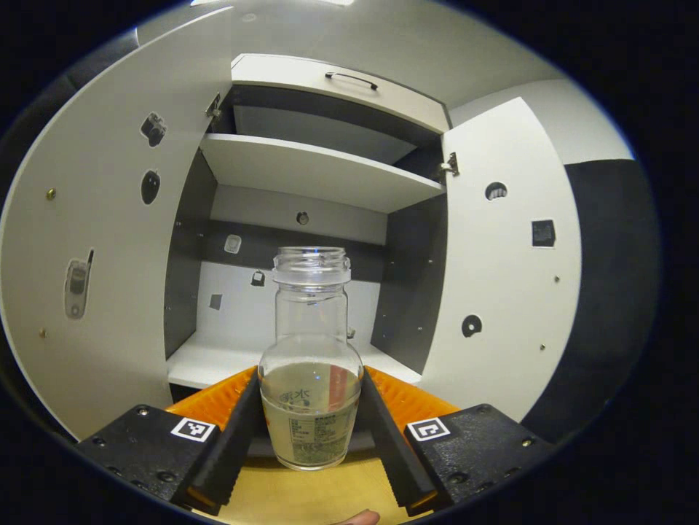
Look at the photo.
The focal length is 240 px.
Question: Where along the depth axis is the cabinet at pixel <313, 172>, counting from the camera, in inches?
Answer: 17.1

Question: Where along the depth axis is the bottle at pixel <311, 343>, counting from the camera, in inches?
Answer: 4.3

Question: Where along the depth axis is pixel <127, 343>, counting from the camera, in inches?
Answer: 5.6

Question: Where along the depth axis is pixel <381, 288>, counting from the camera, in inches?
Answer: 25.4

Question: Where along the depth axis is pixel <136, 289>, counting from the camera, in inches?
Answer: 6.6

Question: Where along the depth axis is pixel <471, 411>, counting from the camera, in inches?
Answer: 2.8

